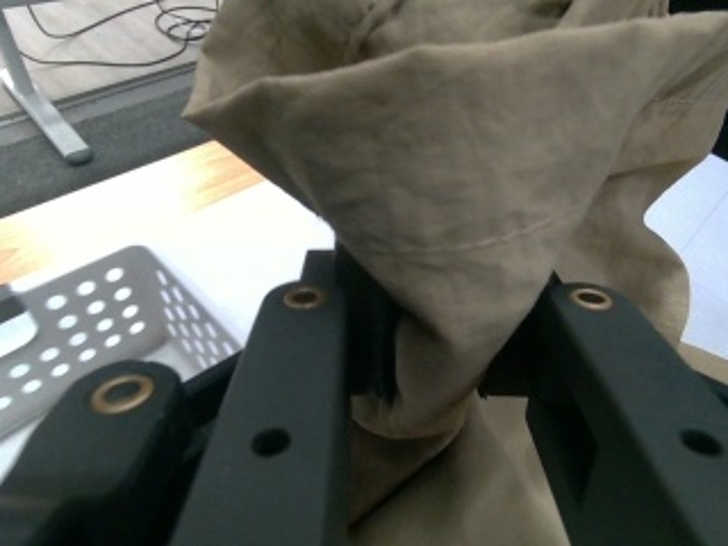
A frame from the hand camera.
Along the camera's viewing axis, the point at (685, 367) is 6.4 centimetres out.
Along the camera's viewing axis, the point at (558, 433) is 7.9 centimetres out.
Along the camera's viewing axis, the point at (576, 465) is 7.3 centimetres out.
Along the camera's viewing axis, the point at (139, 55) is 180.1 centimetres out.
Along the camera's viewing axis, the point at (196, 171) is 45.0 centimetres out.
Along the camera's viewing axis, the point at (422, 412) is 9.4 centimetres out.
